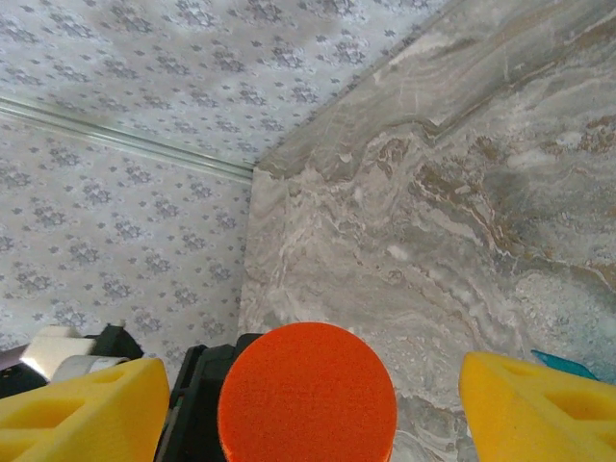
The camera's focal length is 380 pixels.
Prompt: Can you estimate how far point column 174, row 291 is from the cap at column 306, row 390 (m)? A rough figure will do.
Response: 0.71 metres

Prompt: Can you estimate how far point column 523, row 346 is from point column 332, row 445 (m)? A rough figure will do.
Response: 0.24 metres

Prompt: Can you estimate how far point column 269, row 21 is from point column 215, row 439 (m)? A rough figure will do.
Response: 0.46 metres

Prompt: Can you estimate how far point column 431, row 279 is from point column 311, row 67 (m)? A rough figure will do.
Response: 0.35 metres

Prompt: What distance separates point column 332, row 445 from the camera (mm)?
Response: 95 millimetres

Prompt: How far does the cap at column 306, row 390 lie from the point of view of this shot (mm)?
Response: 103 millimetres

